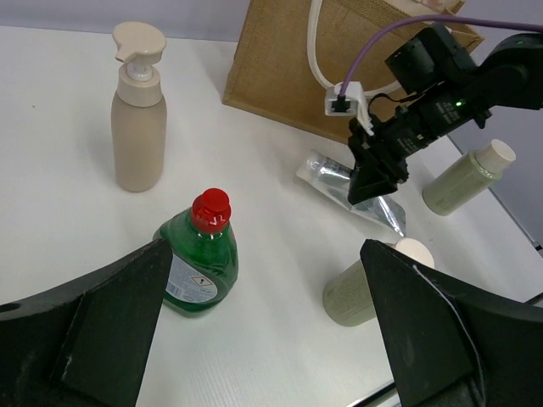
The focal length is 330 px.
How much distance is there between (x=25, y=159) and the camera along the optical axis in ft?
1.389

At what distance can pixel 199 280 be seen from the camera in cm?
29.9

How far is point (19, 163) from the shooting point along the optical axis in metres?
0.417

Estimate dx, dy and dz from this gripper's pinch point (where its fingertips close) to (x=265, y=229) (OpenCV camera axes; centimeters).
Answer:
(-0.8, 1.4, 33.6)

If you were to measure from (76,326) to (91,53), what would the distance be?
24.62 inches

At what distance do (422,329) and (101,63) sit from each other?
2.090ft

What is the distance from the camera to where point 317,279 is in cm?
46.9

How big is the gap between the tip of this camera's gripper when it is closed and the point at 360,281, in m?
0.258

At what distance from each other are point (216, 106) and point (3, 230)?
366mm

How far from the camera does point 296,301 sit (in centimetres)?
44.0

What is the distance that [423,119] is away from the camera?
395 mm

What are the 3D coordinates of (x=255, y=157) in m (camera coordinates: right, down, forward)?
(-0.029, -0.083, 0.556)

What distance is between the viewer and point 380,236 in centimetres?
55.1

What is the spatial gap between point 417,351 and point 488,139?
2.890ft

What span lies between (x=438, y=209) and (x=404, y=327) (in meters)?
0.584

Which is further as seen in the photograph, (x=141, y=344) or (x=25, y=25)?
(x=25, y=25)

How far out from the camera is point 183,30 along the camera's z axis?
2.227ft

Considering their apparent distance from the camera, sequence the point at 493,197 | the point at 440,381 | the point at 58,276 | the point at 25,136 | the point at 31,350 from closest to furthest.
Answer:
1. the point at 31,350
2. the point at 440,381
3. the point at 58,276
4. the point at 25,136
5. the point at 493,197

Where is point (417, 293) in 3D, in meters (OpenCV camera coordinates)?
(0.043, 0.026, 0.097)

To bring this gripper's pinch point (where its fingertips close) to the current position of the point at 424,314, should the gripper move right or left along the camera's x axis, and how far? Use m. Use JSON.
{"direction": "right", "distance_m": 0.045}

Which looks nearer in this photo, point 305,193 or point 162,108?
point 162,108

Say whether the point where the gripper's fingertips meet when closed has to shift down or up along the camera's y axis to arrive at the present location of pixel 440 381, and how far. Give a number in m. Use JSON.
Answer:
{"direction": "down", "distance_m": 0.026}

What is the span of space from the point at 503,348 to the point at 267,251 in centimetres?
41.0

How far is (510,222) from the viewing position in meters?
0.695

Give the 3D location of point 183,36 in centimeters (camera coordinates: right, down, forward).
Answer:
(-18.7, -35.8, 68.9)

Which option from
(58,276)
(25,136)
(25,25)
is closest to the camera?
(58,276)

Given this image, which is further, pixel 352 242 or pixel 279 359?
pixel 352 242
